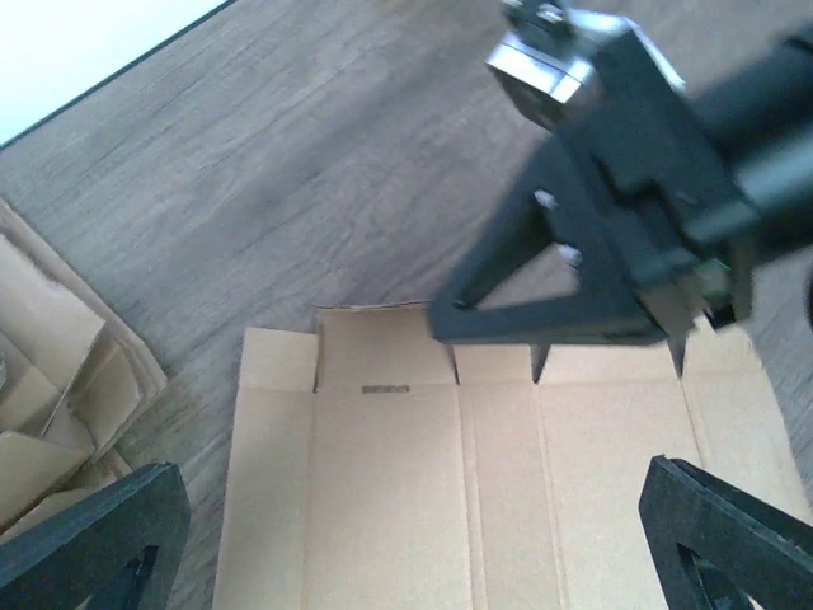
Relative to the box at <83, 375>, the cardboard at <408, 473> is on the right in the image.
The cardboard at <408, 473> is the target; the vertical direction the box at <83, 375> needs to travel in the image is down.
